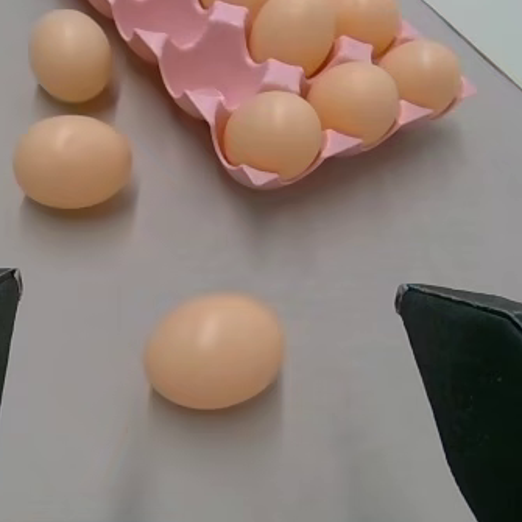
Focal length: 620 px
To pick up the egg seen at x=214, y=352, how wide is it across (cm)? My estimate is 4.4 cm.
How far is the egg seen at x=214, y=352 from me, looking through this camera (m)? About 0.188 m from the camera.
